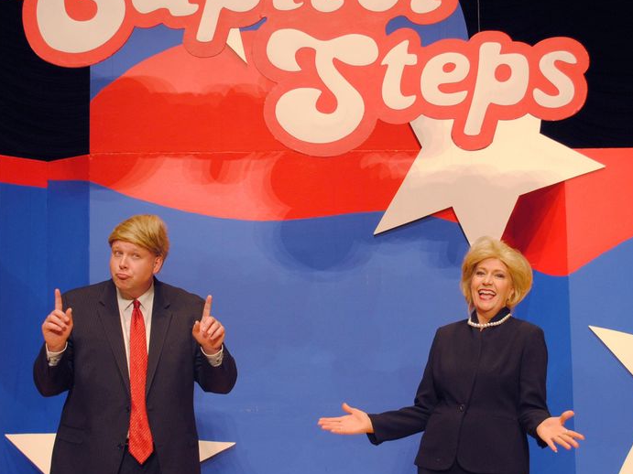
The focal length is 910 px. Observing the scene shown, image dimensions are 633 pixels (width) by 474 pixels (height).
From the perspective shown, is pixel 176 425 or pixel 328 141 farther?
pixel 328 141

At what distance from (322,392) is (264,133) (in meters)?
1.14

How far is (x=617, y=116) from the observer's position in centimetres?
492

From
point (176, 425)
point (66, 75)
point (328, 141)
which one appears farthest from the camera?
point (66, 75)

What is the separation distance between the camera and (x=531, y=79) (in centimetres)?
360

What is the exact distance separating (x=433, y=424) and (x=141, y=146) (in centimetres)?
175

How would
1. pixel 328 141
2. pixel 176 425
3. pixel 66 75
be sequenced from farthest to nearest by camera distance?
1. pixel 66 75
2. pixel 328 141
3. pixel 176 425

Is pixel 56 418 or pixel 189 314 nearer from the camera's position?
pixel 189 314

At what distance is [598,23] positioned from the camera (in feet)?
16.1

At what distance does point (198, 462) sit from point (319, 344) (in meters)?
0.95

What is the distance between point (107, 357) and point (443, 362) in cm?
115

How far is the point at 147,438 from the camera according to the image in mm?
2968

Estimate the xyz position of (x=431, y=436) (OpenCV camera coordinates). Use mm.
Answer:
(390, 678, 3103)

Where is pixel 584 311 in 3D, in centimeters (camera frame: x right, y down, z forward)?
(113, 31, 381)

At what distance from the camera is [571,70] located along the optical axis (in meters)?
3.60

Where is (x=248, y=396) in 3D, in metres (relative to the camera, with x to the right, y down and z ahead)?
(-0.28, 0.67, 3.84)

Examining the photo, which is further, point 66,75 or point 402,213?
point 66,75

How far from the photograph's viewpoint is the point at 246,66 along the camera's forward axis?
3.98 metres

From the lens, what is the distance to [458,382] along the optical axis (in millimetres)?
3114

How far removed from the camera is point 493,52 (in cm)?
362

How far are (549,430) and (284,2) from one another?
75.9 inches

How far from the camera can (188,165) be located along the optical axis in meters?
3.88

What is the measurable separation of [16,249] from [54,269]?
184mm
